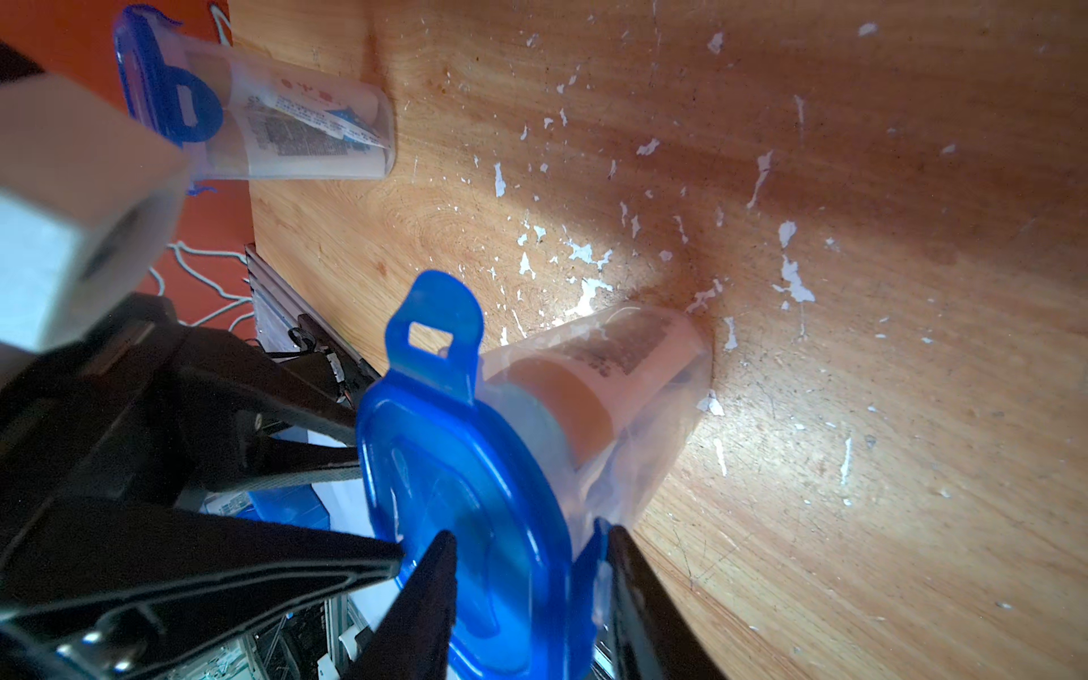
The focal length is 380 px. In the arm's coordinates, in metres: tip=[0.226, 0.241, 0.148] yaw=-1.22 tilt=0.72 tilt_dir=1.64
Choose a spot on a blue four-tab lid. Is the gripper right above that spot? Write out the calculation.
Blue four-tab lid: at (451, 473)
Spot straight below the gripper: (534, 548)
Error right in the picture ~ -0.018 m
Error up in the picture ~ 0.017 m
Picture right, in the arm's axes = (cos(yaw), sin(yaw)) = (cos(-1.22), sin(-1.22)) = (0.344, -0.939)
Picture up, in the arm's axes = (-sin(yaw), cos(yaw)) = (0.939, 0.344)
Move = error right * picture right + error up * picture up = -0.018 * (0.344, -0.939) + 0.017 * (0.939, 0.344) = (0.010, 0.023) m
Target = tip + move = (0.226, 0.241) + (0.010, 0.023) = (0.236, 0.264) m
Distance to move = sqrt(0.010**2 + 0.023**2) = 0.025 m
Lined up (within 0.02 m)? 0.025 >= 0.02, so no
